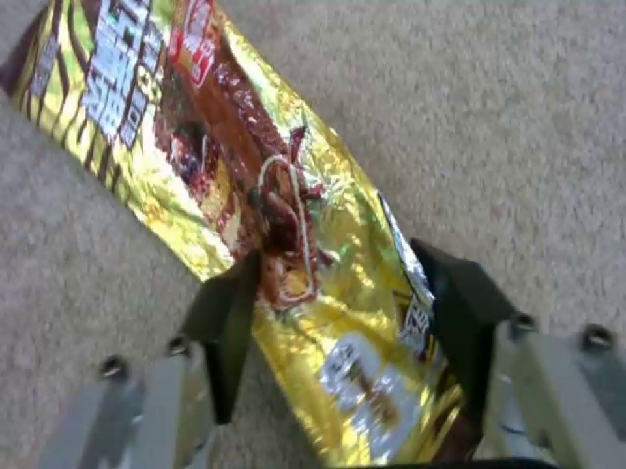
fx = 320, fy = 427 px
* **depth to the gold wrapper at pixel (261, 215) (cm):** 12.7
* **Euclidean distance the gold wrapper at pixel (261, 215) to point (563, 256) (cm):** 12.7
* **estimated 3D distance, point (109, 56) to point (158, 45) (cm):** 2.1
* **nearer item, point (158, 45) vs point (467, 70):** point (158, 45)
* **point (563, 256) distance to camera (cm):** 13.5
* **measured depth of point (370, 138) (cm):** 14.5
